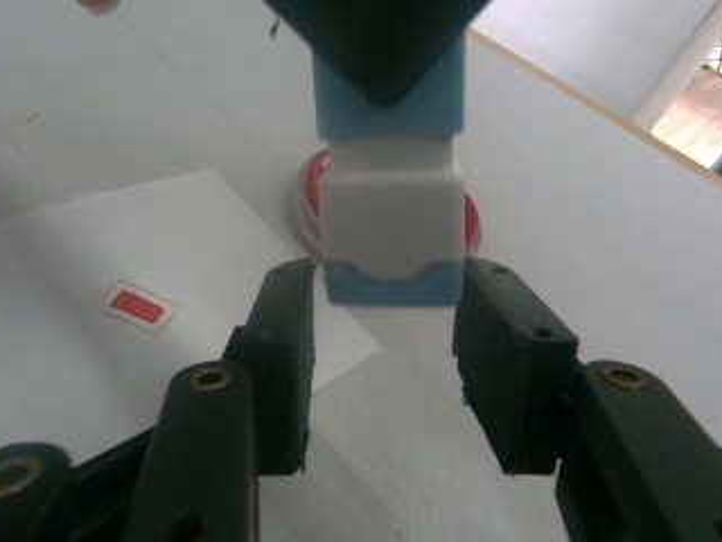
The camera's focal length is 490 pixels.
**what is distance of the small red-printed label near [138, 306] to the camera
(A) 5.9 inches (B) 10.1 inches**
(A)

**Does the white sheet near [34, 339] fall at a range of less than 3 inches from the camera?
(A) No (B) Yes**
(A)

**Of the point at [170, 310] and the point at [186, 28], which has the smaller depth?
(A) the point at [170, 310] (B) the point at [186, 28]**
(A)

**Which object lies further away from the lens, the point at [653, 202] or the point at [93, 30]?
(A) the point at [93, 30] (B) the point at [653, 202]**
(B)

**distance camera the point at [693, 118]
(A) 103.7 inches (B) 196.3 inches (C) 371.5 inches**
(A)

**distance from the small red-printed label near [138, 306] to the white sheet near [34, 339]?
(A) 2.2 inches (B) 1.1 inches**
(B)

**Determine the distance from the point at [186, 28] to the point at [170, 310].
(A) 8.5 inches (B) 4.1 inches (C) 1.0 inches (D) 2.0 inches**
(A)

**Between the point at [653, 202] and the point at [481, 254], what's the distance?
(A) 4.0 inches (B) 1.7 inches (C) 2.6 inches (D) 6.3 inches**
(D)

